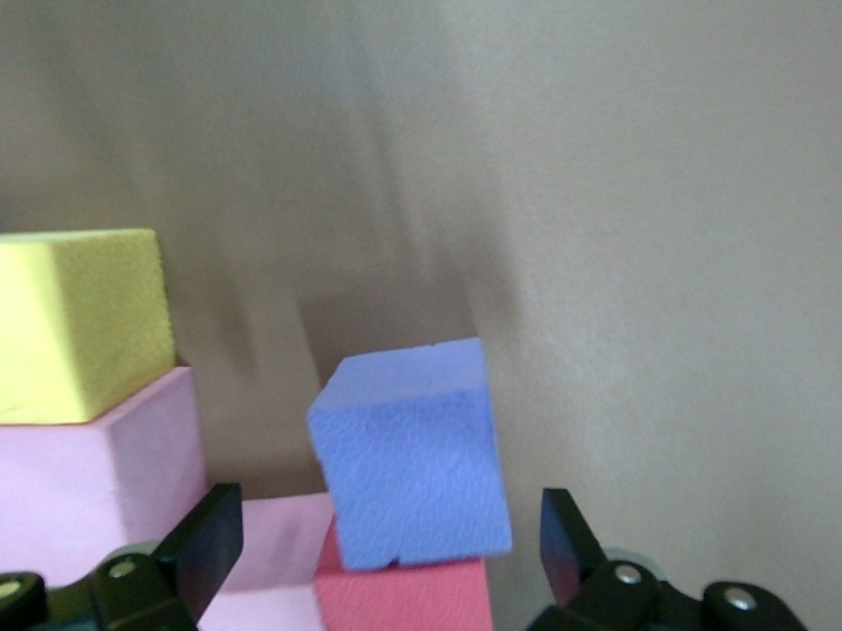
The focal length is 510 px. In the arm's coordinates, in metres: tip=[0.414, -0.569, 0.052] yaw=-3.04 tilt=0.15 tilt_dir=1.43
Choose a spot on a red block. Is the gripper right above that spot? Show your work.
Red block: at (408, 598)
Spot straight below the gripper: (393, 513)
Offset right in the picture ≈ 0.005 m
Offset up in the picture ≈ -0.022 m
Picture right, in the arm's axes = (cos(yaw), sin(yaw)) = (cos(-3.04), sin(-3.04)) = (-0.995, -0.101)
Picture up, in the arm's axes = (-sin(yaw), cos(yaw)) = (0.101, -0.995)
Move = offset right · picture right + offset up · picture up = 0.005 · (-0.995, -0.101) + (-0.022) · (0.101, -0.995) = (-0.007, 0.021) m
New position = tip + move = (0.414, -0.569) + (-0.007, 0.021) = (0.407, -0.548) m
Distance to move = √((-0.007)² + 0.021²) = 0.022 m
Lined up (within 0.02 m)? 0.022 ≥ 0.02, so no
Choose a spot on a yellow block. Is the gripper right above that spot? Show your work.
Yellow block: at (78, 324)
Spot straight below the gripper: (393, 513)
Offset right in the picture ≈ -0.099 m
Offset up in the picture ≈ 0.062 m
Picture right, in the arm's axes = (cos(yaw), sin(yaw)) = (cos(-3.04), sin(-3.04)) = (-0.995, -0.101)
Picture up, in the arm's axes = (-sin(yaw), cos(yaw)) = (0.101, -0.995)
Move = offset right · picture right + offset up · picture up = -0.099 · (-0.995, -0.101) + 0.062 · (0.101, -0.995) = (0.105, -0.052) m
New position = tip + move = (0.414, -0.569) + (0.105, -0.052) = (0.519, -0.621) m
Distance to move = √(0.105² + (-0.052)²) = 0.117 m
Lined up (within 0.02 m)? 0.117 ≥ 0.02, so no
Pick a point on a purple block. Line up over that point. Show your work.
Purple block: at (411, 455)
Spot straight below the gripper: (393, 513)
Offset right in the picture ≈ 0.008 m
Offset up in the picture ≈ 0.028 m
Picture right, in the arm's axes = (cos(yaw), sin(yaw)) = (cos(-3.04), sin(-3.04)) = (-0.995, -0.101)
Picture up, in the arm's axes = (-sin(yaw), cos(yaw)) = (0.101, -0.995)
Move = offset right · picture right + offset up · picture up = 0.008 · (-0.995, -0.101) + 0.028 · (0.101, -0.995) = (-0.005, -0.029) m
New position = tip + move = (0.414, -0.569) + (-0.005, -0.029) = (0.409, -0.598) m
Distance to move = √((-0.005)² + (-0.029)²) = 0.029 m
Lined up before the move (within 0.02 m)? 0.029 ≥ 0.02, so no
